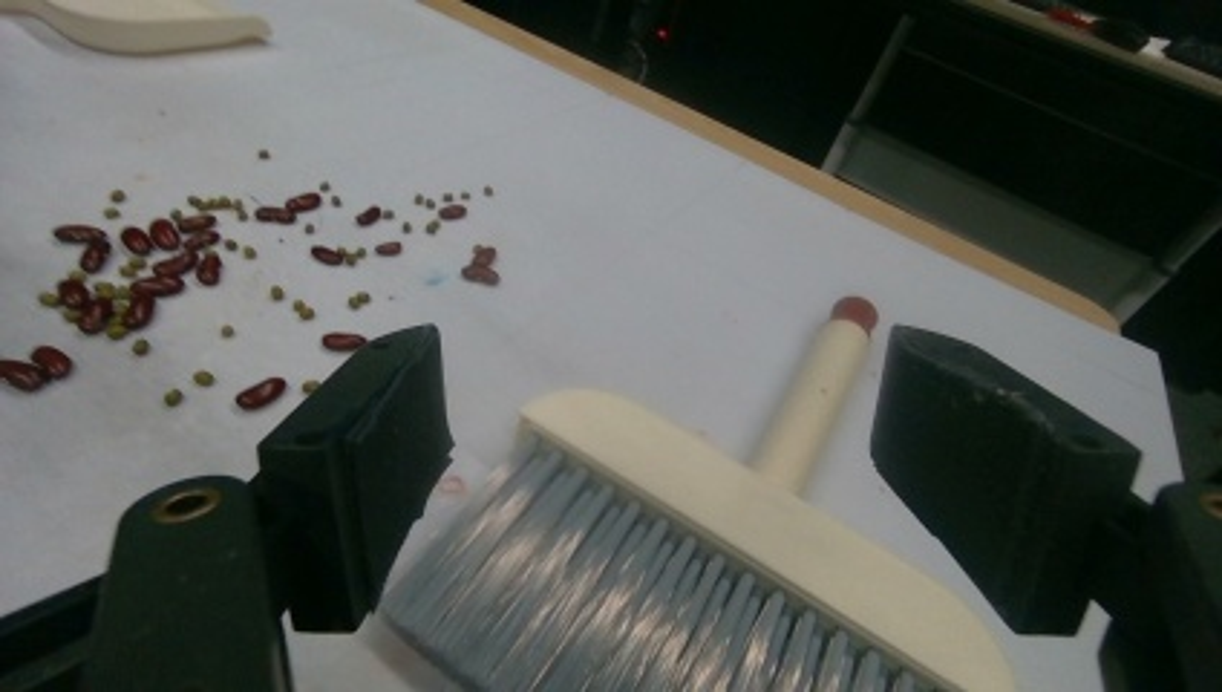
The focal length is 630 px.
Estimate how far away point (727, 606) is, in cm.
17.7
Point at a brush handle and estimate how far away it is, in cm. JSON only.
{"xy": [819, 387], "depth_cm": 25.4}
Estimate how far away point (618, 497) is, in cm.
19.5
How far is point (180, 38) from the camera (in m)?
0.359
